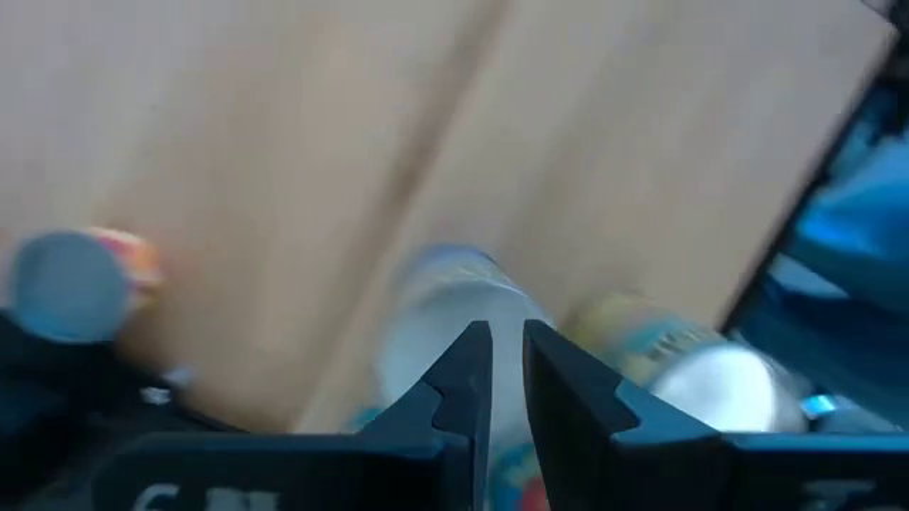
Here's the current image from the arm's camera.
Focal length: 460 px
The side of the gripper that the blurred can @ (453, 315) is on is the left.
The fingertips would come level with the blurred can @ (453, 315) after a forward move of 1.9 inches.
